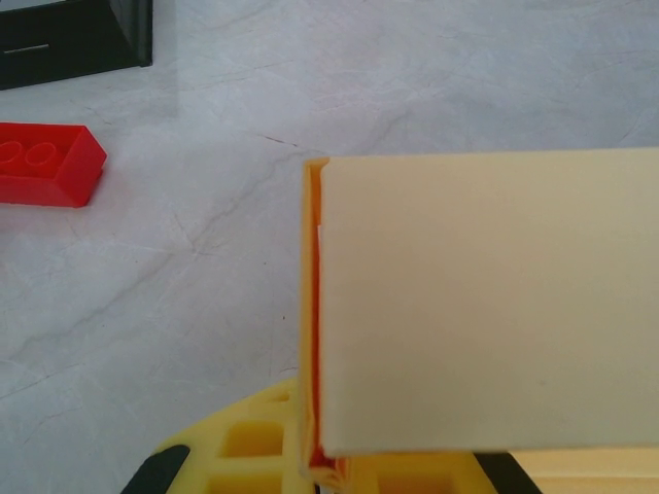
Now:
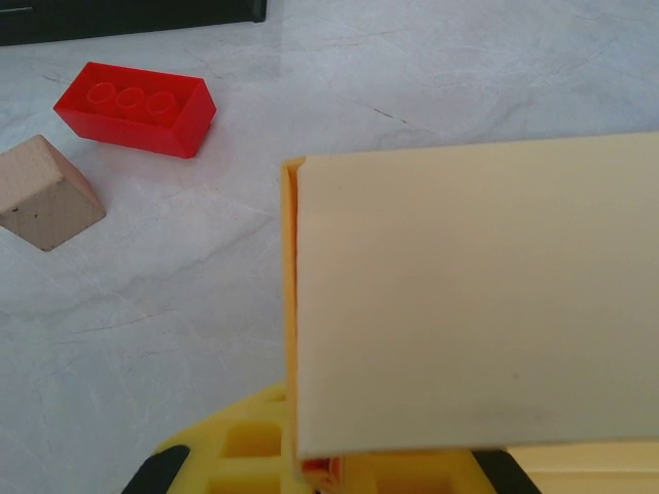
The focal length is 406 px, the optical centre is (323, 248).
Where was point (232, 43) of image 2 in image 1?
[120, 89]
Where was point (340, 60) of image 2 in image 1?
[229, 94]
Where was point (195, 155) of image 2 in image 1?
[88, 203]
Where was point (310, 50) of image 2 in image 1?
[199, 88]
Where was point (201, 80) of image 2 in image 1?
[83, 127]
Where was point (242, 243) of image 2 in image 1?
[144, 285]
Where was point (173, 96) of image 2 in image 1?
[55, 146]
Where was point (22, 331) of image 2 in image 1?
out of view
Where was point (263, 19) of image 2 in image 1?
[149, 63]
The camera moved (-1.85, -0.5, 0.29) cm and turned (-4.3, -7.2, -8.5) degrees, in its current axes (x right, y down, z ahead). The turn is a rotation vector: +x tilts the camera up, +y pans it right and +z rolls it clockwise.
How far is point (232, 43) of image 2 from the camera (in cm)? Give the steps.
Same point in image 1: (120, 89)
Lens distortion: small
Corrected for the turn = (120, 89) rotated by (4.3, 7.2, 8.5) degrees = (201, 37)
Disparity in x = 201 - 232 = -31 px
Pixels from centre = 201 - 323 = -122 px
Depth = (focal length * move right - pixels from centre * move ahead) / disparity = (406 * (-1.85) - (-122) * 0.29) / (-31) = (-751.1 - (-35.38)) / (-31) = -715.72 / (-31) = 23.1 cm
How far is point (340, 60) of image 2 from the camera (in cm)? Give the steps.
Same point in image 1: (229, 94)
Lens distortion: small
Corrected for the turn = (229, 94) rotated by (4.3, 7.2, 8.5) degrees = (305, 52)
Disparity in x = 305 - 340 = -35 px
Pixels from centre = 305 - 323 = -18 px
Depth = (focal length * move right - pixels from centre * move ahead) / disparity = (406 * (-1.85) - (-18) * 0.29) / (-35) = (-751.1 - (-5.22)) / (-35) = -745.88 / (-35) = 21.3 cm
